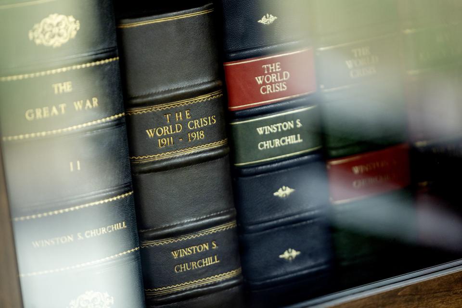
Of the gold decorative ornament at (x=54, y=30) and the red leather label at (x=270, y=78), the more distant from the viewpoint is the red leather label.
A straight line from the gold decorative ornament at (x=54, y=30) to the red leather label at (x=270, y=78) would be 11.4 centimetres long.
